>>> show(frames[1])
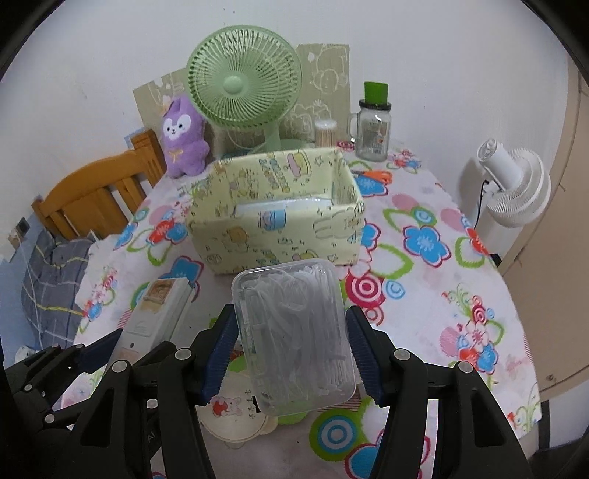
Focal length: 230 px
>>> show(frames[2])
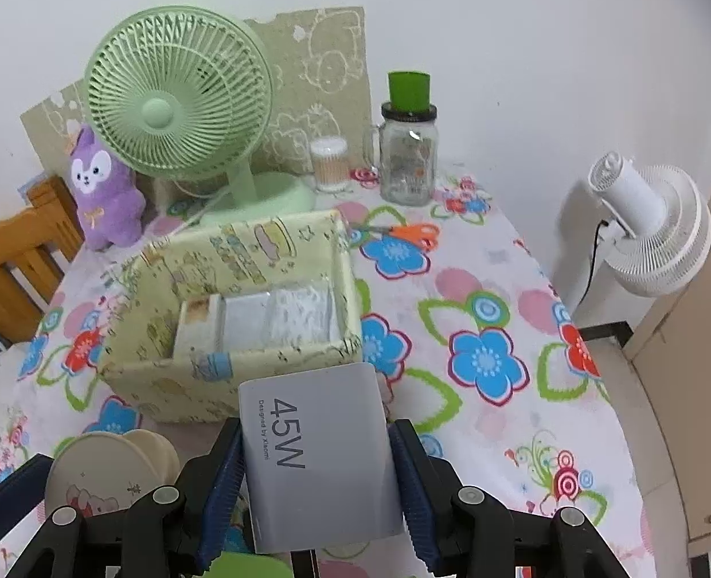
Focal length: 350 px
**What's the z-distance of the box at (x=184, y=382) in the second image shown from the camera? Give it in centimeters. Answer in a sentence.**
It's roughly 21.1 cm from the lens.

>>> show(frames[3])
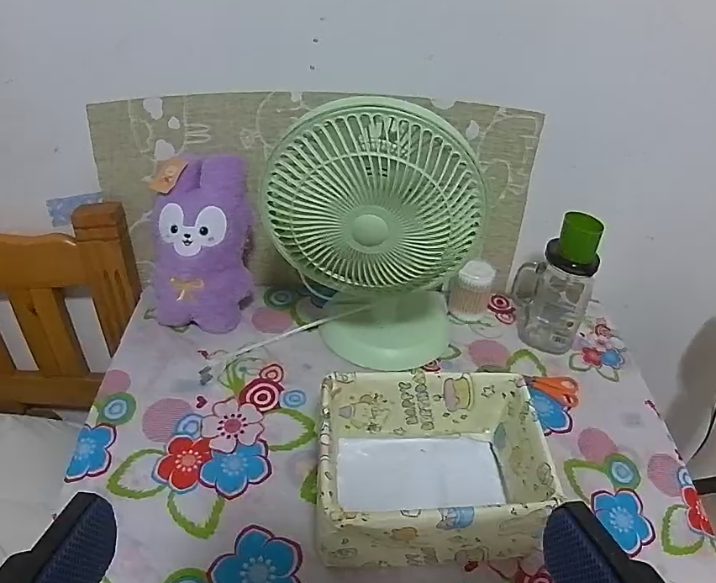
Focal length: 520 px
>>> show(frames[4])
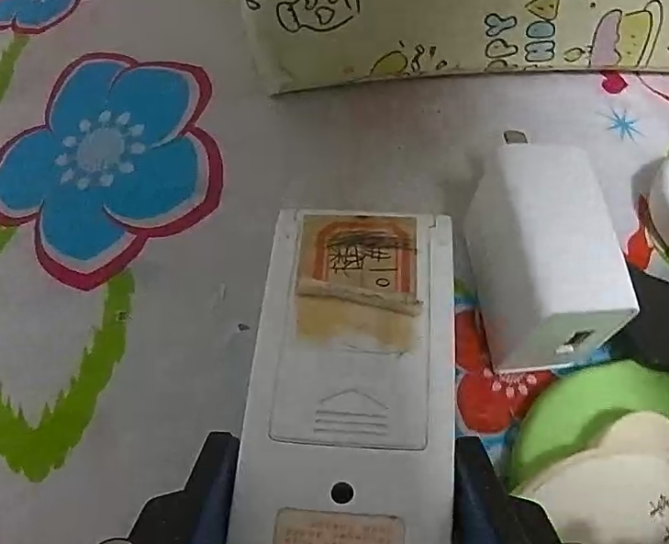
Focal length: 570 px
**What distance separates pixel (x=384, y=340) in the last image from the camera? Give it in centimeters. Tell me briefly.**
Approximately 11.7 cm.

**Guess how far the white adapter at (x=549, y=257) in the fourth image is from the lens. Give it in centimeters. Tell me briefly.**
11.6 cm.

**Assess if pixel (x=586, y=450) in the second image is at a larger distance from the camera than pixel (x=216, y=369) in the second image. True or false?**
true

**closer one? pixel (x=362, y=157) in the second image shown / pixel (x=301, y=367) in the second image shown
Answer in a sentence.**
Pixel (x=301, y=367) in the second image shown is closer to the camera.

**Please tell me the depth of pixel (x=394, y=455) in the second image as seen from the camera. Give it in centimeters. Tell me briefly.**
9.7 cm, roughly.

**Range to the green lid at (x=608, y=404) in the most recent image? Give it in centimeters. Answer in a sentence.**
Its depth is about 12.8 cm.

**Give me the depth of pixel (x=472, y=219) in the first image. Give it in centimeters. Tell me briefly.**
Somewhere near 59.0 cm.

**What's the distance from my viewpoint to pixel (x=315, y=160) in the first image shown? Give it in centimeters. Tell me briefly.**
Depth: 32.7 cm.

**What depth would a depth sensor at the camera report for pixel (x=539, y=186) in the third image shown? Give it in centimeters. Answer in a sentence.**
I'd say 68.7 cm.

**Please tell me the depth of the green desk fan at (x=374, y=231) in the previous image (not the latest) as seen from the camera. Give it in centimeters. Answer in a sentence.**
I'd say 46.4 cm.

